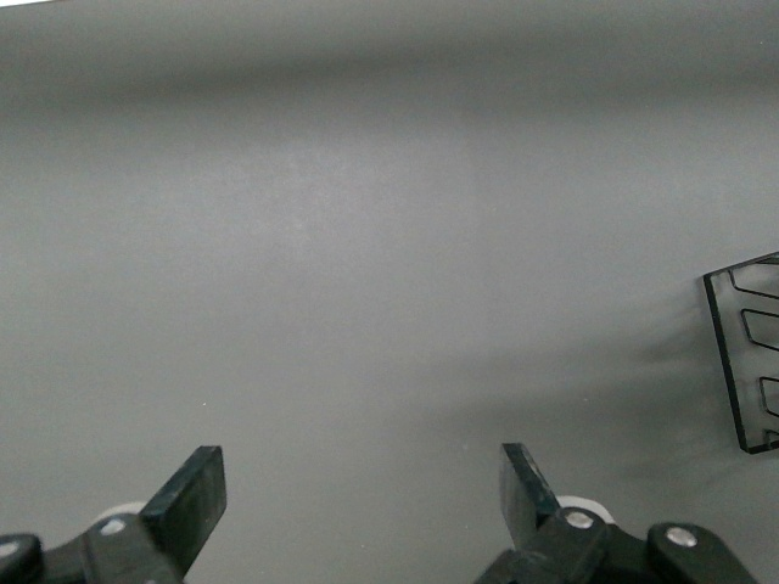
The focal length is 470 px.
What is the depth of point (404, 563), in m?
0.595
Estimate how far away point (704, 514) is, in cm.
57.8
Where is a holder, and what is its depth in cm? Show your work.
Pixel: (724, 365)
Opposite edges: (741, 263), (741, 448)
Apparent span = 448 − 263 = 185 px
Actual span ≈ 22.5 cm
Distance = focal length × actual span ÷ apparent span = 470 × 22.5 ÷ 185 = 57.2 cm
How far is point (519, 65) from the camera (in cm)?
54.3
